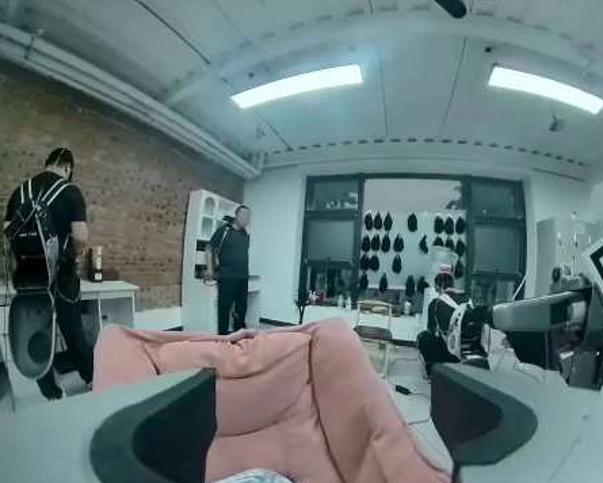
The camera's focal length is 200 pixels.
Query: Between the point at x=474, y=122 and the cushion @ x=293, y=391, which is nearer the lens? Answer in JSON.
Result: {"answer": "cushion @ x=293, y=391"}
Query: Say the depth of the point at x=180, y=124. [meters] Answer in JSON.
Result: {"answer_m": 2.09}
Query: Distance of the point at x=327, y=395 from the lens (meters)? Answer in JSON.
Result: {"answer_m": 0.42}
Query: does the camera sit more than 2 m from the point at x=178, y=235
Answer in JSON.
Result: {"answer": true}
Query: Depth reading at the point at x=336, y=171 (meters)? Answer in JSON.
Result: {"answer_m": 3.35}
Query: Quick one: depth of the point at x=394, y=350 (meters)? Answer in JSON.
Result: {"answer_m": 2.18}
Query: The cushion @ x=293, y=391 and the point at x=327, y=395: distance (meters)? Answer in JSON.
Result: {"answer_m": 0.09}
